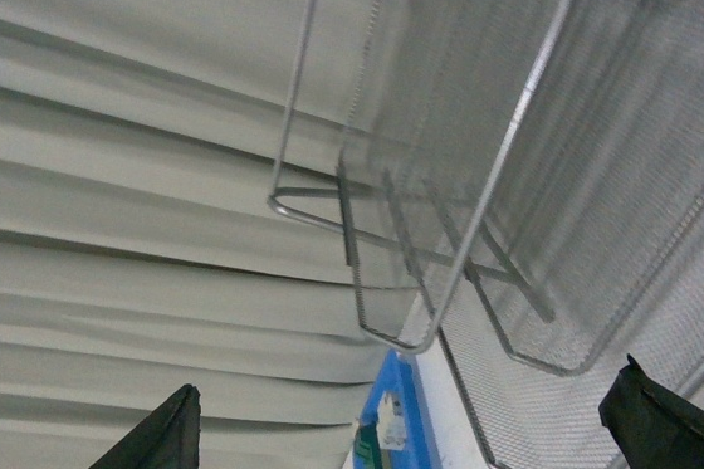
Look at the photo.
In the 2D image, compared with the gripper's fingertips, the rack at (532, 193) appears higher.
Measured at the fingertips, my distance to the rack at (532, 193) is 17 inches.
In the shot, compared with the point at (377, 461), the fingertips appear higher.
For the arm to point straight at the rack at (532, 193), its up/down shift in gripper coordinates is 4 inches down.
